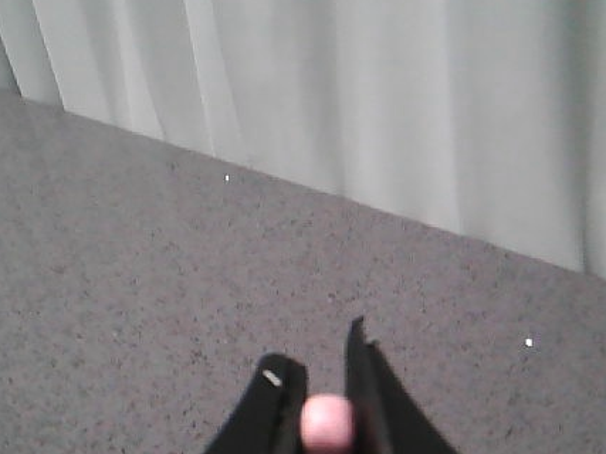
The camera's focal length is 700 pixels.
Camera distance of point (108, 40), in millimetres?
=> 841
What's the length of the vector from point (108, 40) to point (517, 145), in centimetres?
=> 51.3
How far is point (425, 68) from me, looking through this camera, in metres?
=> 0.587
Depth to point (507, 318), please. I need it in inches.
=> 22.3
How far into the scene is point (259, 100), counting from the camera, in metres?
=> 0.732
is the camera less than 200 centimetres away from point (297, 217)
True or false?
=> True.
